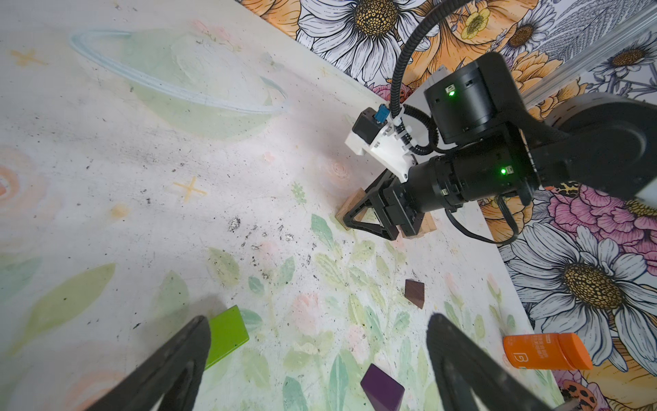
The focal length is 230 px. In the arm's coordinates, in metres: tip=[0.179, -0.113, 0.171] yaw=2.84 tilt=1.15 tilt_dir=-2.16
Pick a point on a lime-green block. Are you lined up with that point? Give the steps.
Lime-green block: pixel (228, 333)
Going straight down, the gripper lands at: (227, 349)
Offset right in the image ~ -0.002 m
Offset up in the image ~ 0.011 m
Image right, in the arm's axes = (cos(yaw), sin(yaw)) = (cos(2.84), sin(2.84)) = (-0.955, 0.297)
Image up, in the arm's axes = (-sin(yaw), cos(yaw)) = (-0.297, -0.955)
Move = offset right * image right + offset up * image up = -0.002 * (-0.955, 0.297) + 0.011 * (-0.297, -0.955) = (-0.001, -0.011) m
Goal = tip + move = (0.179, -0.113) + (-0.001, -0.011) = (0.178, -0.124) m
Distance to move = sqrt((-0.001)**2 + (-0.011)**2) = 0.011 m
Lined up (within 0.02 m)? 0.011 < 0.02, so yes
